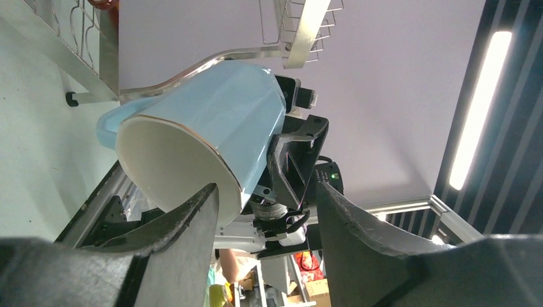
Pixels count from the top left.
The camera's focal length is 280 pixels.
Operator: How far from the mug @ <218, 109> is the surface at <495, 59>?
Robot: 238.2 cm
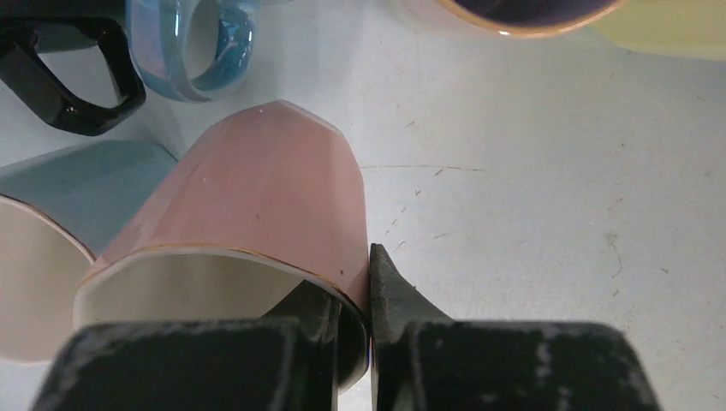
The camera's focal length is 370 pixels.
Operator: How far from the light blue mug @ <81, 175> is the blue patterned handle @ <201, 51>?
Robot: 7.9 cm
